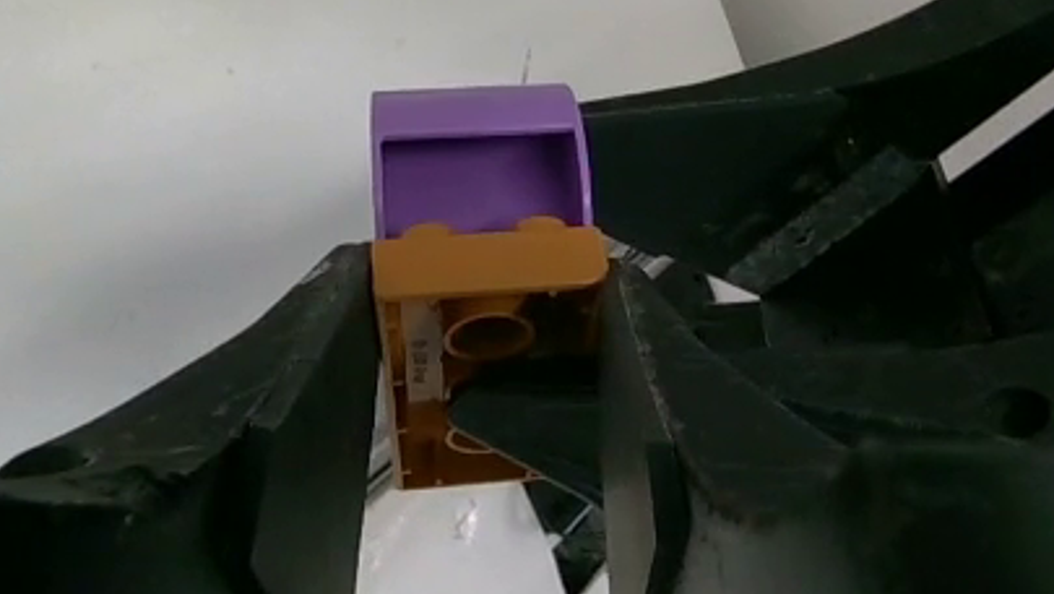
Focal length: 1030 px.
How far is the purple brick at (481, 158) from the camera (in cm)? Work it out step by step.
True size ≈ 3.2 cm
Opposite edges: (373, 166), (586, 152)
Size in the image = √((586 − 373)² + (166 − 152)²) = 213 px
Depth = focal length × true size / size in the image = 1030 × 3.2 / 213 = 15.5 cm
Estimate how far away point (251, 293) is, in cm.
44.2
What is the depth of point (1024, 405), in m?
0.141
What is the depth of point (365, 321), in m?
0.128
